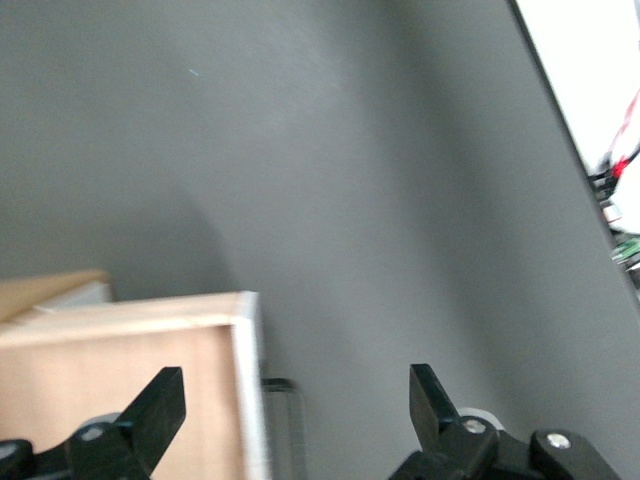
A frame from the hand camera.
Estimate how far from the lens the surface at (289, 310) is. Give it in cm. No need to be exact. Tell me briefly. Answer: Somewhere near 47 cm.
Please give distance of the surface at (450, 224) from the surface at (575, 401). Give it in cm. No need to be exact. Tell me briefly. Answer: Best guess: 29 cm.
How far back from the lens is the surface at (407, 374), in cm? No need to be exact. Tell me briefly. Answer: The depth is 49 cm.
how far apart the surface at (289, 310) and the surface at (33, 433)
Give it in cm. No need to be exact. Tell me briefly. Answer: About 27 cm, straight-line.
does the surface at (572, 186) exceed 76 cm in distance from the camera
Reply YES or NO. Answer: NO.
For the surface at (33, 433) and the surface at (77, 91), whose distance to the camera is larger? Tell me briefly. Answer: The surface at (77, 91) is the more distant one.
